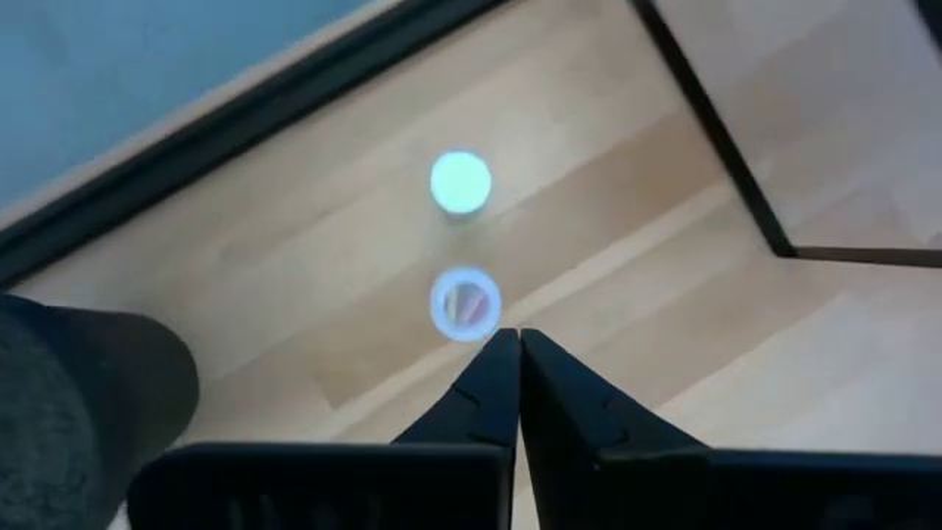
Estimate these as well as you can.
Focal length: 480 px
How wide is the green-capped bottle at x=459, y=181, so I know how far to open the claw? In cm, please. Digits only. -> 2.6
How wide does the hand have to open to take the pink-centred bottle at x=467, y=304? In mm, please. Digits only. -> 32
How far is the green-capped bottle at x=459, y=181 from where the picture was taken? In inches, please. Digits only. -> 8.0
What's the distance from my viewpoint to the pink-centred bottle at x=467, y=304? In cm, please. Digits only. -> 21.0
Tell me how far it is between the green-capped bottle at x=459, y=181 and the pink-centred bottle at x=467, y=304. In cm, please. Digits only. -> 5.3
